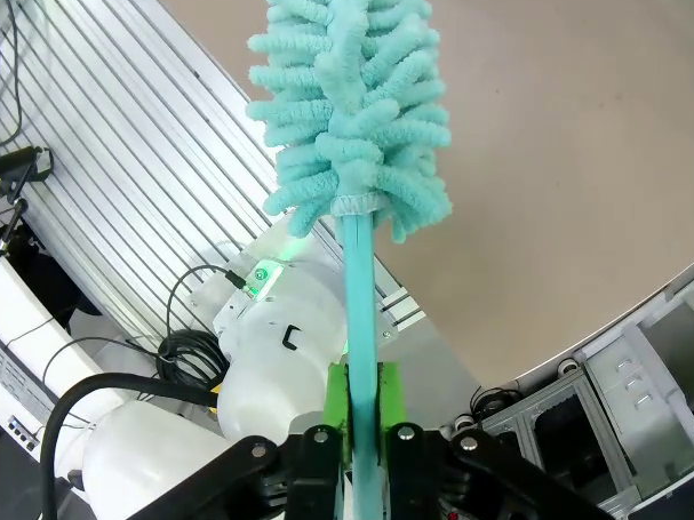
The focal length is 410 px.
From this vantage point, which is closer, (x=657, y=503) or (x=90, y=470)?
(x=90, y=470)

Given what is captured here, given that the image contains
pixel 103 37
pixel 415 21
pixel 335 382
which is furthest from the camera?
pixel 103 37

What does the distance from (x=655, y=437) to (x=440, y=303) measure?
4.289 ft

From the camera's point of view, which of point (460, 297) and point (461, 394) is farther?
point (461, 394)

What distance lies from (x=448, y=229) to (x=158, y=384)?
13.32 inches

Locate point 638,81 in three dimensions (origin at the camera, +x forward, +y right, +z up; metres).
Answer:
(0.295, 0.277, 0.170)

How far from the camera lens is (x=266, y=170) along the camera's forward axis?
0.517 metres

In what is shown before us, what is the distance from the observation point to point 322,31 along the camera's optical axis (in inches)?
4.15

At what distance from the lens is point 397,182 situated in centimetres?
11.0

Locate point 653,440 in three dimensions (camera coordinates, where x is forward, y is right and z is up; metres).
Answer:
(1.062, 1.085, -0.629)

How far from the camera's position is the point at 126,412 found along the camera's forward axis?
269 mm

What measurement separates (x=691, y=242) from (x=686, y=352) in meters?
1.565

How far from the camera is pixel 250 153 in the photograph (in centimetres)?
51.0

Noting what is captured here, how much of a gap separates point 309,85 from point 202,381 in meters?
0.656

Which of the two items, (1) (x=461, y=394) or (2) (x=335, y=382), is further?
(1) (x=461, y=394)

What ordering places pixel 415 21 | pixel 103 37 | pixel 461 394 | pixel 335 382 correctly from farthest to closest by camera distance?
1. pixel 461 394
2. pixel 103 37
3. pixel 335 382
4. pixel 415 21

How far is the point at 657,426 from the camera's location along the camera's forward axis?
1.034 metres

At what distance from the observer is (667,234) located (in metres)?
0.355

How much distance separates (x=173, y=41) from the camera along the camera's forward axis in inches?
17.83

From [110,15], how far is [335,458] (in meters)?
0.614

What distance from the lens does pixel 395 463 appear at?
0.299 feet

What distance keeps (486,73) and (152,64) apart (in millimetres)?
421

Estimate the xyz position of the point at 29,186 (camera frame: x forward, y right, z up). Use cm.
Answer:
(55.8, -55.2, 13.1)
